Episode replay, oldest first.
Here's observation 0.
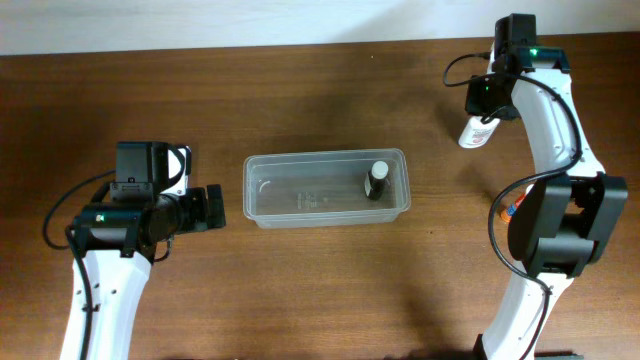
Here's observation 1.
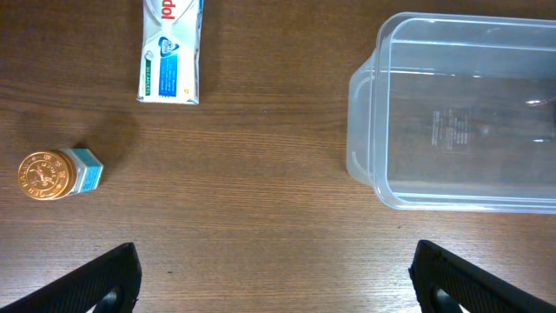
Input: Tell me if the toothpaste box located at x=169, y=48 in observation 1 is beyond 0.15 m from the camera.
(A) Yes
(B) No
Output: A
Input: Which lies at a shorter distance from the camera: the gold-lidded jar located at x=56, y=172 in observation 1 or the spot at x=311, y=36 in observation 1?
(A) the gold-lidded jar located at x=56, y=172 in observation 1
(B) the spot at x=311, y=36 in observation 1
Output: A
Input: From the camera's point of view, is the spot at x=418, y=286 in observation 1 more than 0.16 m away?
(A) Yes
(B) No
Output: B
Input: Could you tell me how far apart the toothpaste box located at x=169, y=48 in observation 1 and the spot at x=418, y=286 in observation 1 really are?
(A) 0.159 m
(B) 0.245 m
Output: B
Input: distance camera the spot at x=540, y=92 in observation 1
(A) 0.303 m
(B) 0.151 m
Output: A
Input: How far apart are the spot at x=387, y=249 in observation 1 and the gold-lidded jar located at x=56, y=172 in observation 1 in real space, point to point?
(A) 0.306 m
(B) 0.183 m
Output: A
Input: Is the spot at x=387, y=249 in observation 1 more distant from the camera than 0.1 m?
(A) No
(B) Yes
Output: B
